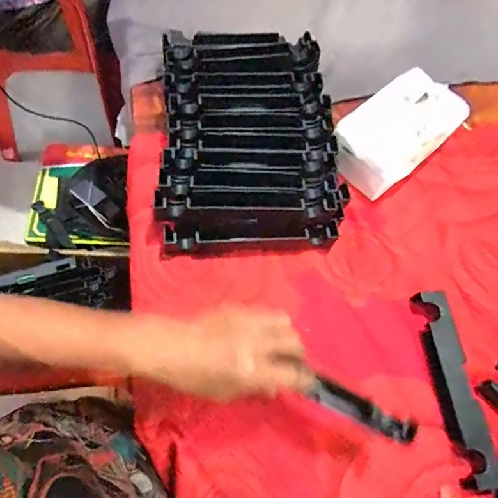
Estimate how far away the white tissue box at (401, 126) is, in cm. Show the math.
Edge pixels: (344, 178), (446, 84)
Physical size: about 17.3 cm
Apparent size = sqrt((446 - 344)^2 + (178 - 84)^2) = 139 px
Focal length: about 430 px
Distance = focal length * physical size / apparent size = 430 * 17.3 / 139 = 53.5 cm
